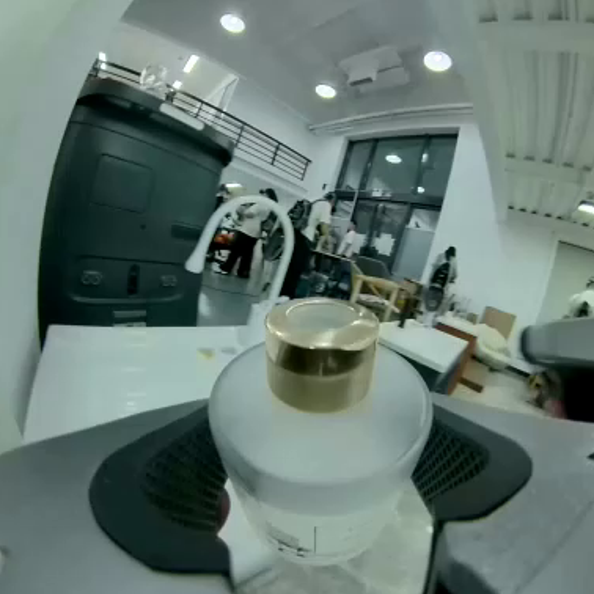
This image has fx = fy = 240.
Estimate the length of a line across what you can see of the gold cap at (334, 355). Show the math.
Real size ≈ 3.4 cm
Endpoints: (266, 355), (374, 355)
Apparent size = 374 - 266 = 108 px
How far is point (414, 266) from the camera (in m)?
4.919
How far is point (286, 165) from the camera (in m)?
5.991
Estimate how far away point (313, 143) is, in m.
6.386
